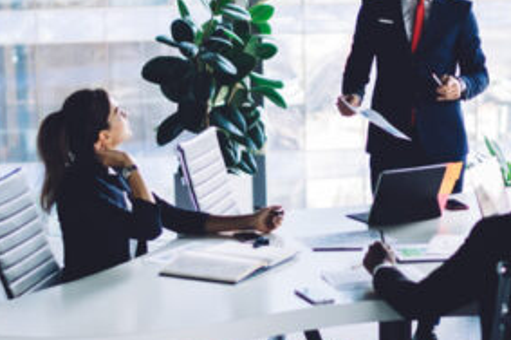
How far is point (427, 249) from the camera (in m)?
4.010
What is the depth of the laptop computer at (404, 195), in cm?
434.0
